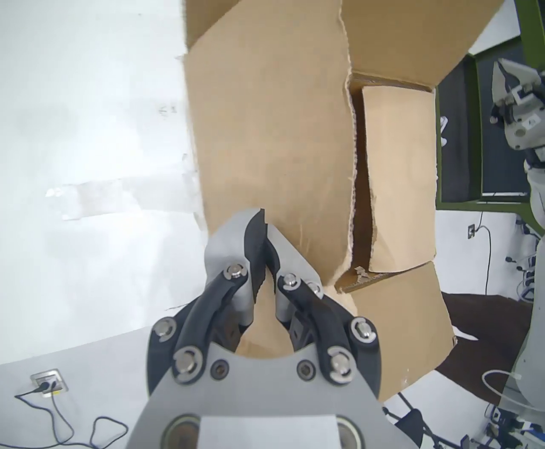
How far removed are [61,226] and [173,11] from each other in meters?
0.345

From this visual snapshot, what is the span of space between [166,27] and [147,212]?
27.0 centimetres

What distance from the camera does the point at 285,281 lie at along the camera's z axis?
0.089 metres

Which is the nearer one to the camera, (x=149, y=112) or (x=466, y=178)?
(x=149, y=112)

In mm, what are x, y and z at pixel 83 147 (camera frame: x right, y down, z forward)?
(-243, -105, 256)

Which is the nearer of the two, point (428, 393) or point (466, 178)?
point (466, 178)

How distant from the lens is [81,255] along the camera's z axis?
0.269m

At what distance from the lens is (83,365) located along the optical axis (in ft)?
2.321

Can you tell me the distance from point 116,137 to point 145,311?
0.257 metres

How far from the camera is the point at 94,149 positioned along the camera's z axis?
0.858ft

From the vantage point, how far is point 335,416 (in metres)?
0.048

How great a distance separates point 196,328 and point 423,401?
233.7 cm

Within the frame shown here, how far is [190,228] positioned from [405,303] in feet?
1.033

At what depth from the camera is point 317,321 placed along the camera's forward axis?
0.241 feet

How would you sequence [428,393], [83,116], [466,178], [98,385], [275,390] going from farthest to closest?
[428,393] > [466,178] > [98,385] > [83,116] > [275,390]

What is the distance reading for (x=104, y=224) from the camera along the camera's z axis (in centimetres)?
27.6

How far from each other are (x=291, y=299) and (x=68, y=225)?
33.0 cm

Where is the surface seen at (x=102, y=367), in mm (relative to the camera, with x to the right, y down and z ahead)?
(-627, 544, 731)

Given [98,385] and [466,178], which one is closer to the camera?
[98,385]

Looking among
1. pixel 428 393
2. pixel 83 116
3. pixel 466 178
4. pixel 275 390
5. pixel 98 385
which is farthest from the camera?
pixel 428 393

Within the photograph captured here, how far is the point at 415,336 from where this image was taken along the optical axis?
0.239 m

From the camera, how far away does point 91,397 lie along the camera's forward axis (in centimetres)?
68.9

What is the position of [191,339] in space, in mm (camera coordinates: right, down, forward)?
(-24, 37, 66)
